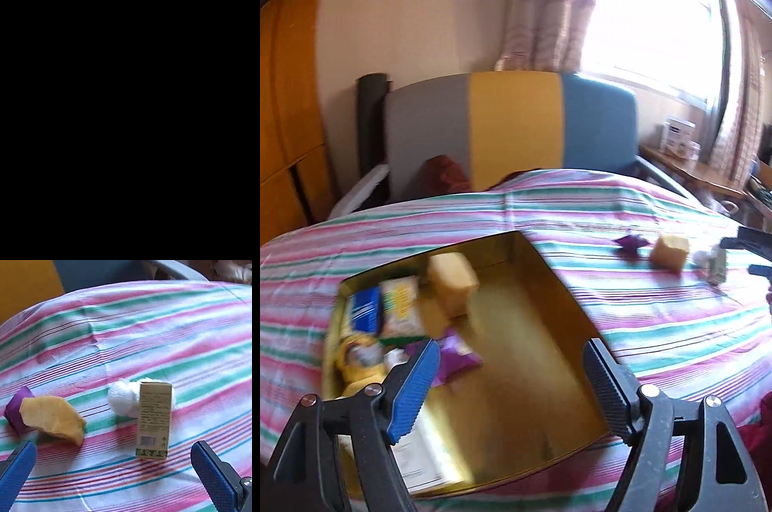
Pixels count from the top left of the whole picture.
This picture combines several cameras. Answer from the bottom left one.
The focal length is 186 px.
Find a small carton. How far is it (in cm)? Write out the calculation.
Pixel: (153, 421)
Edge pixels: (137, 419), (171, 420)
Apparent size = √((171 - 137)² + (420 - 419)²) = 34 px
True size ≈ 3.1 cm
Depth = focal length × true size / apparent size = 186 × 3.1 / 34 = 17.0 cm
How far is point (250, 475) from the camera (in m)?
0.138
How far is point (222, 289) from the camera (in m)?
0.341
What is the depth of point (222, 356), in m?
0.238
